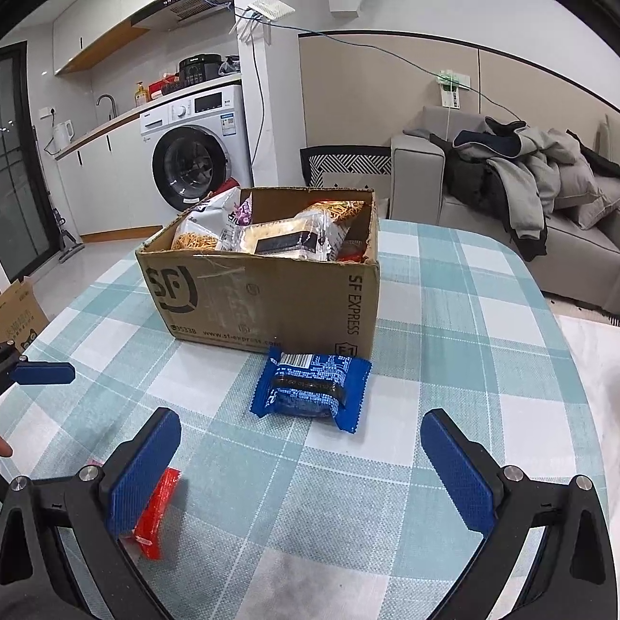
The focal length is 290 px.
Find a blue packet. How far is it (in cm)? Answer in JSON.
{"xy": [304, 386], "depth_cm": 20.1}
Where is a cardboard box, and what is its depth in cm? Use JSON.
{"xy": [235, 300], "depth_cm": 22.3}
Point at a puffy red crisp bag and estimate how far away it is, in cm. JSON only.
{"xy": [145, 532], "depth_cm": 13.1}
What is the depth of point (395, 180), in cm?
89.7
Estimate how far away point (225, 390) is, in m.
0.236
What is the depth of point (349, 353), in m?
0.231
